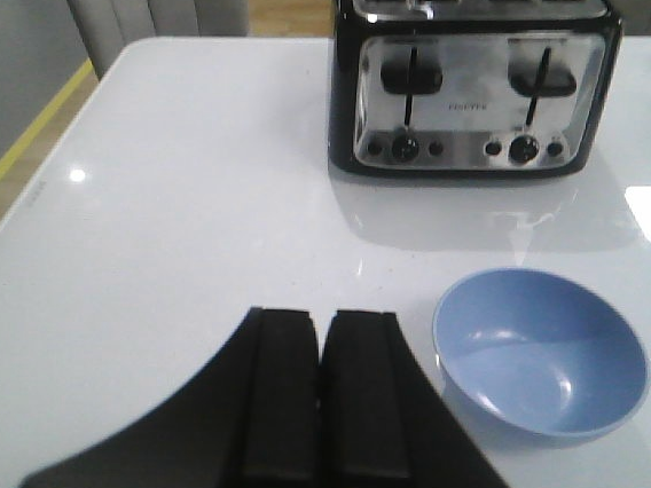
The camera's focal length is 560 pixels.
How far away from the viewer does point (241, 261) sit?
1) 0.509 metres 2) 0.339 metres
1) 0.509 metres
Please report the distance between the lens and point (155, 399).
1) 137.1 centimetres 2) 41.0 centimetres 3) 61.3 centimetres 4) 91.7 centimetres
2) 41.0 centimetres
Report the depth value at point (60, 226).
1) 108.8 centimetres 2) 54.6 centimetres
2) 54.6 centimetres
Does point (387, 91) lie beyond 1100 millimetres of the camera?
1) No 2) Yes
1) No
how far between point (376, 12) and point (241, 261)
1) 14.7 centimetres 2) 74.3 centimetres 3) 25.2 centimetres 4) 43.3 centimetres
3) 25.2 centimetres
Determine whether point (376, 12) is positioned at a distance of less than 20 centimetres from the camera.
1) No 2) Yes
1) No
